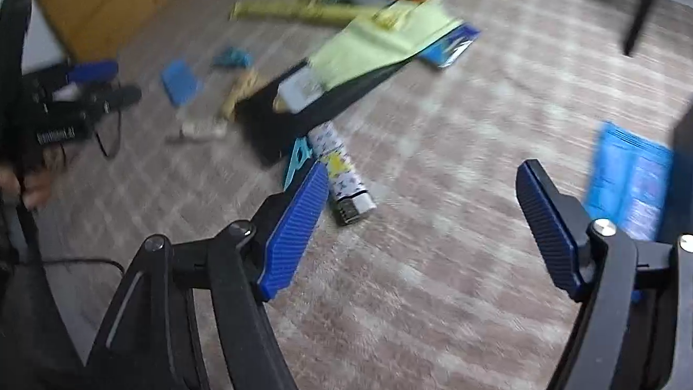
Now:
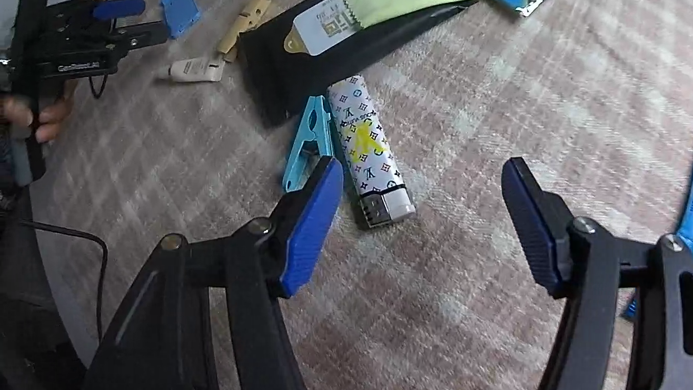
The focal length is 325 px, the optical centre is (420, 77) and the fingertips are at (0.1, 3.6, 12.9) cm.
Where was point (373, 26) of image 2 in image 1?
[336, 87]
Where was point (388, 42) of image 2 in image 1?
[348, 97]
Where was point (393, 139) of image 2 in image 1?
[357, 162]
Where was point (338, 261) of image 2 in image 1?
[326, 251]
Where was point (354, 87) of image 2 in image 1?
[326, 130]
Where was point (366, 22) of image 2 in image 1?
[331, 84]
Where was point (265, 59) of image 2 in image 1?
[258, 117]
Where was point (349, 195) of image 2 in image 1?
[330, 203]
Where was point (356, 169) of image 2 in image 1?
[333, 184]
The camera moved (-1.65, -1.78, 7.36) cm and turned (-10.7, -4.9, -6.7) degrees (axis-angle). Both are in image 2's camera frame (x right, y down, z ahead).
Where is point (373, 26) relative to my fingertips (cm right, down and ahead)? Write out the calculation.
Same point in image 1: (336, 87)
Lens distortion: small
Corrected for the turn = (336, 87) rotated by (10.7, 4.9, 6.7) degrees = (367, 18)
Parallax in y = 18 - 26 = -8 px, too small to triangulate
Estimated depth: about 19.1 cm
Right of the camera = (x - centre x) * depth / focal length = (373 - 420) * 19.1 / 325 = -2.8 cm
Down from the camera = (y - centre y) * depth / focal length = (26 - 77) * 19.1 / 325 = -3.0 cm
Offset = (right, down, depth) - fingertips = (-2.8, -3.0, 19.1) - (0.1, 3.6, 12.9) = (-2.9, -6.6, 6.2) cm
Between the fingers? no
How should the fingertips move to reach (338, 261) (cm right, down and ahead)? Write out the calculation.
Same point in image 1: (326, 251)
Lens distortion: significant, but it mostly cancels in the depth
Corrected for the turn = (326, 251) rotated by (10.7, 4.9, 6.7) degrees = (347, 167)
Parallax in y = 167 - 261 = -94 px
Pixels from centre = 167 - 77 = 90 px
Depth = (focal length * move down - pixels from centre * move ahead) / parallax = (325 * (-1.78) - 90 * 7.36) / (-94) = (-578.5 - 662.4) / (-94) = -1240.9 / (-94) = 13.2 cm
Right of the camera: about -3.9 cm
Down from the camera: about 8.7 cm
Offset = (right, down, depth) - fingertips = (-3.9, 8.7, 13.2) - (0.1, 3.6, 12.9) = (-4.0, 5.1, 0.3) cm
Between the fingers? no
